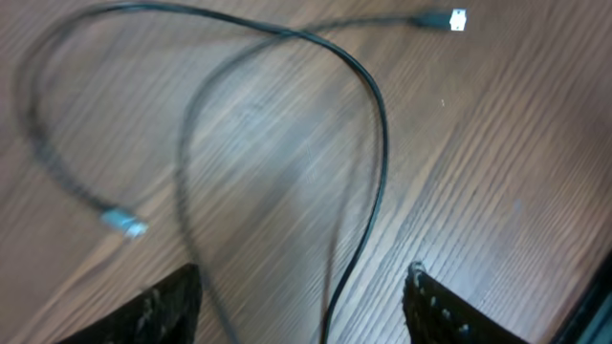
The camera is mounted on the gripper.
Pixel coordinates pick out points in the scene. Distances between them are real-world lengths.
Measured point to point, the spot at pixel (135, 209) and the spot at pixel (147, 278) are 5 cm apart.
Along the camera's viewing axis, the spot at pixel (147, 278) is 23 cm out.
The spot at pixel (141, 88) lies at a distance from the spot at pixel (260, 122) of about 9 cm.
The segment joining the spot at pixel (355, 83) and the spot at pixel (326, 220) has a length of 12 cm.
In this image, the depth of the spot at pixel (326, 220) is roughly 26 cm.
From where the picture was taken, the spot at pixel (355, 83) is about 26 cm away.
